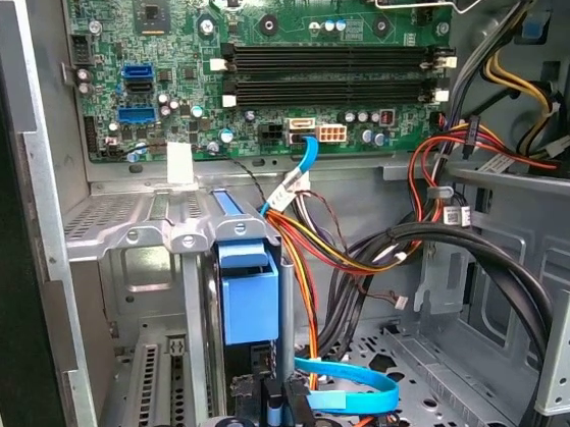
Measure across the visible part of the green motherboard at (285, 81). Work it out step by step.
Physical size ≈ 23.7 cm
Edge pixels: (76, 81), (441, 81)
Size in the image = 441 - 76 = 365 px
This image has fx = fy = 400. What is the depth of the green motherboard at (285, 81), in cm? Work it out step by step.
Depth = focal length × physical size / size in the image = 400 × 23.7 / 365 = 26.0 cm
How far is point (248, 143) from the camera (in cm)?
27.6
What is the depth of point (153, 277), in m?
0.310
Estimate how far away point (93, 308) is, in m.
0.267
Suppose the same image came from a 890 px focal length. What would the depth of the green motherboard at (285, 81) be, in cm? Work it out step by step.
Depth = focal length × physical size / size in the image = 890 × 23.7 / 365 = 57.8 cm
